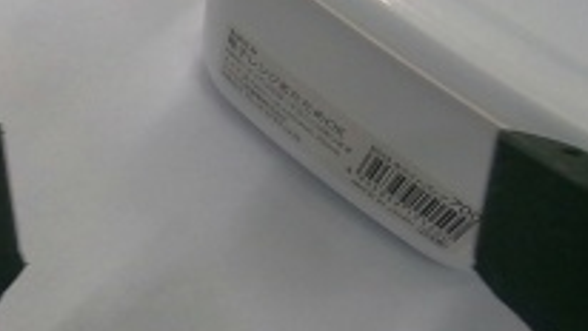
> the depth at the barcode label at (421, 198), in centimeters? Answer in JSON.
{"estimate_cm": 14.6}
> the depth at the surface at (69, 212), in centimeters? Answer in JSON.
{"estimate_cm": 14.2}
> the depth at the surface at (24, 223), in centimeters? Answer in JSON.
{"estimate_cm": 13.7}
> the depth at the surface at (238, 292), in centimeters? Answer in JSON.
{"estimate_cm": 14.1}
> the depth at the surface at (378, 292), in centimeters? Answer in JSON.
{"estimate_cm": 15.0}
